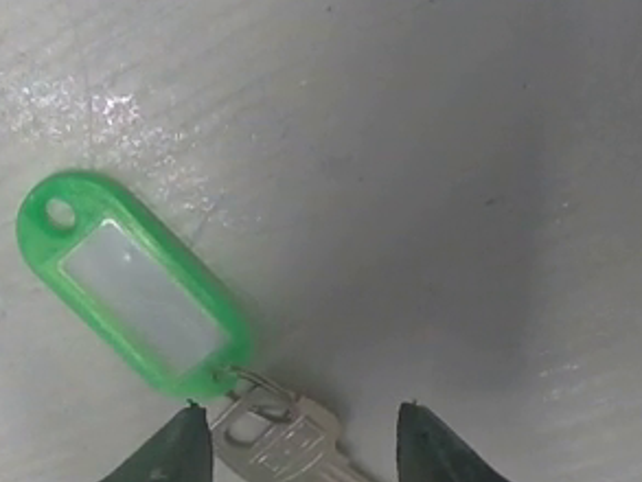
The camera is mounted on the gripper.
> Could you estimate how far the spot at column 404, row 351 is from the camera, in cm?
Looks like 15.4 cm.
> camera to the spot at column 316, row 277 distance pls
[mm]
Estimated at 149 mm.
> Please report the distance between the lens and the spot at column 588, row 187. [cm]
Roughly 14.0 cm.
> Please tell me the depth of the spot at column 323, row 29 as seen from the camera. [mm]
The camera is 133 mm from the spot at column 323, row 29.
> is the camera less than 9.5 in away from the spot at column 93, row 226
Yes.
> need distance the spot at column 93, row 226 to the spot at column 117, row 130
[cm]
Looks like 1.7 cm.
